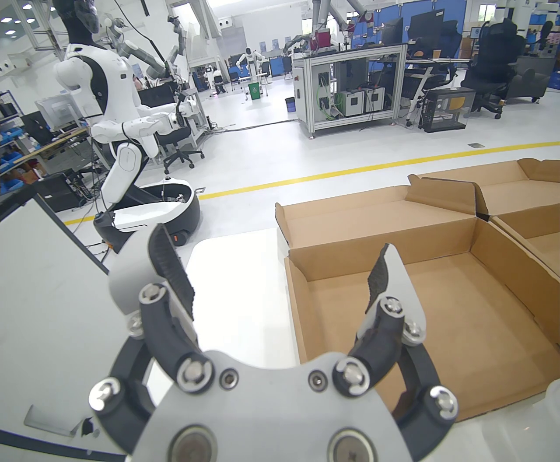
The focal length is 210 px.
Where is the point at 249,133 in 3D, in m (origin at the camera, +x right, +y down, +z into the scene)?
(-0.386, -1.652, 3.407)

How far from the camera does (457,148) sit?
1.967 metres

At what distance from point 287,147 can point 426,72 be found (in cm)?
178.4

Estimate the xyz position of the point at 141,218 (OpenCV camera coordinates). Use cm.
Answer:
(-87.5, -10.6, 137.4)

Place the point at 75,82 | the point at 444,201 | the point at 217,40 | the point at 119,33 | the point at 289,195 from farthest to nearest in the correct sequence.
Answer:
the point at 217,40
the point at 119,33
the point at 289,195
the point at 75,82
the point at 444,201

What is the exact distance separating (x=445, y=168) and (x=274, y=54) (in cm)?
540.3

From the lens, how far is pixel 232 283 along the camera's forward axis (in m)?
0.394

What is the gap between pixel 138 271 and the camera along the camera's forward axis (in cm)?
7.9

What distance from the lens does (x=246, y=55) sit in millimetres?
4906

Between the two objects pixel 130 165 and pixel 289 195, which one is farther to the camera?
pixel 289 195

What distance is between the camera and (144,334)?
6.8 cm

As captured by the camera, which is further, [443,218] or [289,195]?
[289,195]

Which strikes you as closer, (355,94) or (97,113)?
(97,113)

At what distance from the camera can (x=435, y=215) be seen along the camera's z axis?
1.170 feet

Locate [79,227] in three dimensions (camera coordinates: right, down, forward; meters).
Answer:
(-2.012, -0.070, 2.081)

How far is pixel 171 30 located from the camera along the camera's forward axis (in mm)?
3714

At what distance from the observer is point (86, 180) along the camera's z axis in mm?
2856

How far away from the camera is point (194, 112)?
143.3 centimetres

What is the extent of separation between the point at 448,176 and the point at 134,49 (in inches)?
135.73

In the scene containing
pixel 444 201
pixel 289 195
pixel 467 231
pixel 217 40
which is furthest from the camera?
pixel 217 40

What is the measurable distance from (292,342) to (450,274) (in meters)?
0.266

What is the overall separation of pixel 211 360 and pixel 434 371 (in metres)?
0.074

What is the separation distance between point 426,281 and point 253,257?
0.999ft
